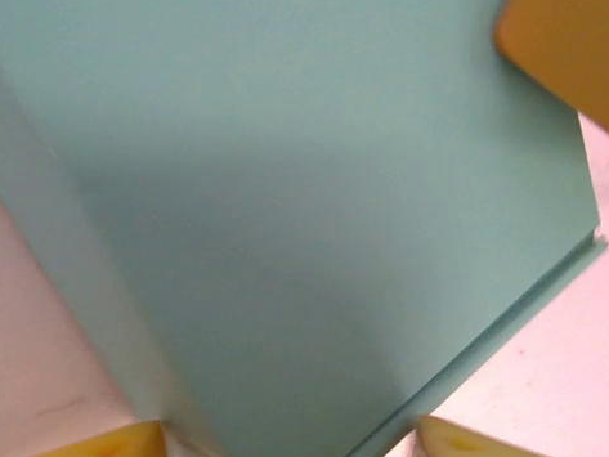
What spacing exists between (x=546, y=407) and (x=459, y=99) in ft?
0.463

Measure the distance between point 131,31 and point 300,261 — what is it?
3.9cm

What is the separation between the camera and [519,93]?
0.344ft

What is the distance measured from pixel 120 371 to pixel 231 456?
0.104 feet

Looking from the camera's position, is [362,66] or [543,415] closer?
[362,66]

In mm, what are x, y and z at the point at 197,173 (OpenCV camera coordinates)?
(-15, -8, 70)

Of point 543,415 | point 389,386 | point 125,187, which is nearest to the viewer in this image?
point 125,187

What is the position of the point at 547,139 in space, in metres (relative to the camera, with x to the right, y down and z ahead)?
(0.051, -0.019, 0.110)

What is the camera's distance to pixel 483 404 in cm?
16.8

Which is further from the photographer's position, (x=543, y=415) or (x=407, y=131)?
(x=543, y=415)

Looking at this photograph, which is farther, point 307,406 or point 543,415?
point 543,415

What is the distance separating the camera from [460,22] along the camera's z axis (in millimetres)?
95

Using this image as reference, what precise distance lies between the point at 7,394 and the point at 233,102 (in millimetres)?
71

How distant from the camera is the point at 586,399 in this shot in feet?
0.661

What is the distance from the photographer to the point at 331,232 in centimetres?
8.1

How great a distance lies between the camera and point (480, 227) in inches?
3.92

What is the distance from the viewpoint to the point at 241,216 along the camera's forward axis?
0.073 m

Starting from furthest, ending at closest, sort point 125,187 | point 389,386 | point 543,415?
1. point 543,415
2. point 389,386
3. point 125,187

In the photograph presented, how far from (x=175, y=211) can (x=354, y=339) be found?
3.7cm

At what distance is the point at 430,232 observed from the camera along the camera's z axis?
9.2 centimetres

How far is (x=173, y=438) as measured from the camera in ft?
0.296

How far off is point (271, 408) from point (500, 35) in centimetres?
8.0

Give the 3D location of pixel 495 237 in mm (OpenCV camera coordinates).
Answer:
(38, 2, 102)
